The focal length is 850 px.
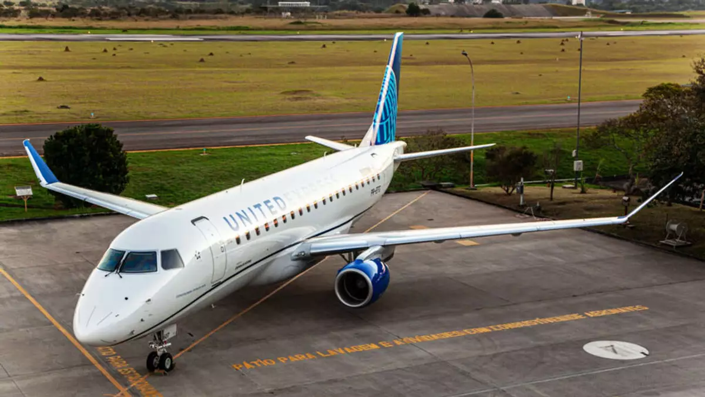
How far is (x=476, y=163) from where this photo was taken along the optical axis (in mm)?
70562

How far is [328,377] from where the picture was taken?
88.1 feet

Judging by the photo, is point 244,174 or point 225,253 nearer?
point 225,253

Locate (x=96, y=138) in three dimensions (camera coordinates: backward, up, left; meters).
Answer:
(-52.66, 3.71, 15.96)

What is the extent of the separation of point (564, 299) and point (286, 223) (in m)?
12.0

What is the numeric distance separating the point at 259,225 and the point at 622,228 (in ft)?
81.5

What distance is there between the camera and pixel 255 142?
251ft

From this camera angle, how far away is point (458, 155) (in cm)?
6644

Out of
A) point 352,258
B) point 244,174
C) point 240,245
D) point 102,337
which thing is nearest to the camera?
point 102,337

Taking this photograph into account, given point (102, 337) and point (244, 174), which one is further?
point (244, 174)

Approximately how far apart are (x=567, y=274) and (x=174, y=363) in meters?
19.4

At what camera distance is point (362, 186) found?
40281 millimetres

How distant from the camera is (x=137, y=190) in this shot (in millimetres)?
59562

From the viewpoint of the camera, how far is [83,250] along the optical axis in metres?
42.8

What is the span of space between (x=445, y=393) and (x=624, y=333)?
29.5ft

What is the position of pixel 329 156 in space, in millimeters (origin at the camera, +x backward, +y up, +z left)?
(-41062, 2038, 1098)

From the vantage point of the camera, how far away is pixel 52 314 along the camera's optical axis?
32781 millimetres

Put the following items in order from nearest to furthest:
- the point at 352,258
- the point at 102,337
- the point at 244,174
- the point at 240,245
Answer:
the point at 102,337
the point at 240,245
the point at 352,258
the point at 244,174

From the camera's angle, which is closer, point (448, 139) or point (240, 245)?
point (240, 245)

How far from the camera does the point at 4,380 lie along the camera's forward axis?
26453 mm

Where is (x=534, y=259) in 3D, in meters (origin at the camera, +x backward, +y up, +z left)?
(-41.50, -2.98, -8.92)

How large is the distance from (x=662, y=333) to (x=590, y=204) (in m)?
23.8

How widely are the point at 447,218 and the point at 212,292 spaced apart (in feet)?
80.9
